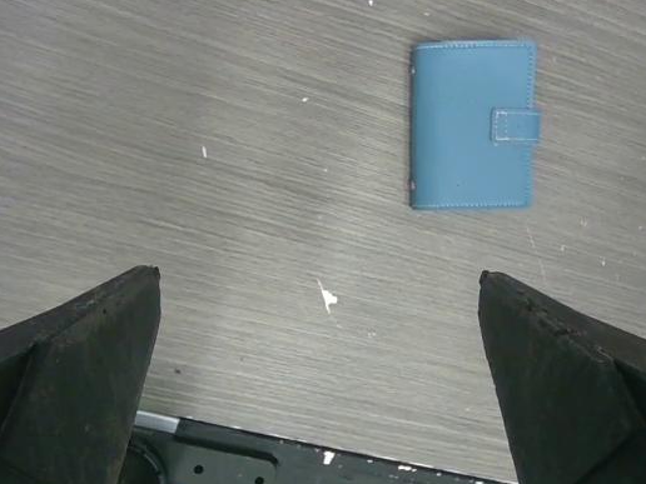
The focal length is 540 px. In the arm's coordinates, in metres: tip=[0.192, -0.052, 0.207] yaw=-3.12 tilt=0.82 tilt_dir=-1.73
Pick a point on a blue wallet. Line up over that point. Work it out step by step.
Blue wallet: pixel (476, 119)
Where the gripper would land: (265, 226)
Gap right in the picture ~ 0.127 m
Gap up in the picture ~ 0.066 m
Picture right, in the arm's axes = (cos(yaw), sin(yaw)) = (cos(-3.12), sin(-3.12)) = (-1.000, -0.022)
Picture up, in the arm's axes = (-sin(yaw), cos(yaw)) = (0.022, -1.000)
Move = gap right * picture right + gap up * picture up = 0.127 * (-1.000, -0.022) + 0.066 * (0.022, -1.000) = (-0.126, -0.069) m
Target = tip + move = (0.192, -0.052) + (-0.126, -0.069) = (0.066, -0.121) m
Distance to move = sqrt((-0.126)**2 + (-0.069)**2) = 0.144 m
Lined up already (within 0.02 m)? 0.144 >= 0.02, so no
